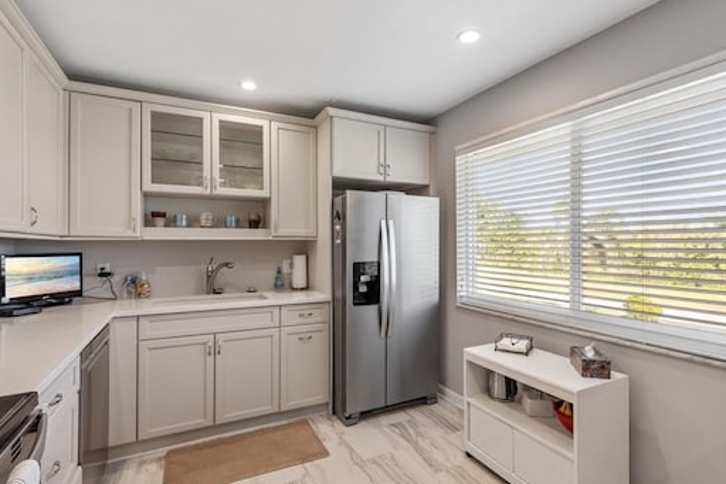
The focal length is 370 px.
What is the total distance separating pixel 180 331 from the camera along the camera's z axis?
98.4 inches

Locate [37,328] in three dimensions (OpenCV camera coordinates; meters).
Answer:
(-1.56, 0.42, 1.80)

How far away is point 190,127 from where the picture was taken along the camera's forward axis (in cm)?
286

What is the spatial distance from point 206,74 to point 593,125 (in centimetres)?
251

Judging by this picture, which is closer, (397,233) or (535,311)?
(535,311)

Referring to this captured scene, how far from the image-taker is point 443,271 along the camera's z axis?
329cm

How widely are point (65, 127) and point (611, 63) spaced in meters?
3.36

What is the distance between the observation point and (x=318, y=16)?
6.25 feet

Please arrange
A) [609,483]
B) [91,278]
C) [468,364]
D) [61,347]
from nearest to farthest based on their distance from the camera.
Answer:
[61,347] → [609,483] → [468,364] → [91,278]

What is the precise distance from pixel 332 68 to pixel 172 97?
1.30 metres

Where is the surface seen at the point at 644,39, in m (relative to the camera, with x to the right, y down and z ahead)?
(1.43, -1.03, 1.84)

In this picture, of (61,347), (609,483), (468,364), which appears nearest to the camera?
(61,347)

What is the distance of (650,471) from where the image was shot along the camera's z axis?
70.8 inches

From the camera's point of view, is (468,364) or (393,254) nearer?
(468,364)

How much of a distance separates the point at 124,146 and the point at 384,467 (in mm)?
2782

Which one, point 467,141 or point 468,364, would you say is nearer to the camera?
point 468,364

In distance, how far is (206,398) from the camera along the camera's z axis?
257 cm

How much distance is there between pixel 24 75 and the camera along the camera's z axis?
185 centimetres

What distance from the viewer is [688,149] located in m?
1.68

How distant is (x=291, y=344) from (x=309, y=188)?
1.31m

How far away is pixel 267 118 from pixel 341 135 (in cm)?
64

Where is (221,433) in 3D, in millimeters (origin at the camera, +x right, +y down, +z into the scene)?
(-1012, 1378, 2668)

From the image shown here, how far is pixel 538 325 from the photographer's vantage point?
2.37 m
